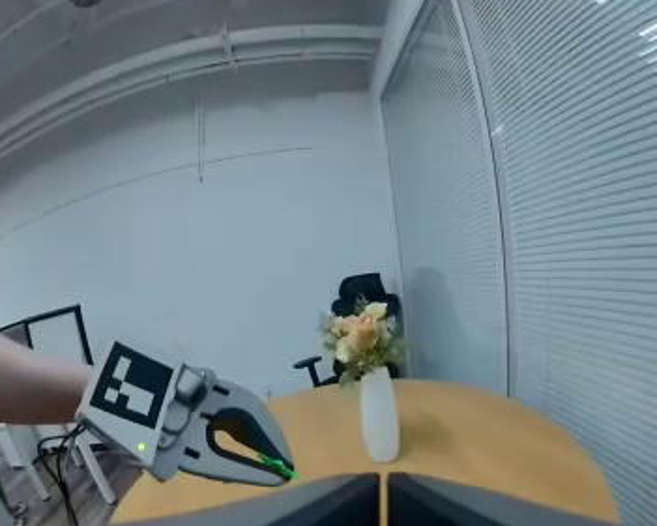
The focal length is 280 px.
> From the camera, how far is pixel column 410, row 287, in inches? Answer in a sentence.
Pixel column 410, row 287 is at a depth of 69.7 inches.
> depth of the vase at column 377, row 414
(Unit: inches) Answer in a sentence.
The vase at column 377, row 414 sits 18.3 inches from the camera.
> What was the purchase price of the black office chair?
The photo cannot show that.
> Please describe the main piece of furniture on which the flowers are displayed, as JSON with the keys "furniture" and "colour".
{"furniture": "table", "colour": "light wood brown"}
> How far is the vase at column 377, row 414 away from pixel column 410, row 287, in inches? Answer in a sentence.
The real-world distance between the vase at column 377, row 414 and pixel column 410, row 287 is approximately 54.5 inches.
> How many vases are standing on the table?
One vase.
> does the camera sit more than 50 inches from pixel column 388, row 248
Return a boolean.
true
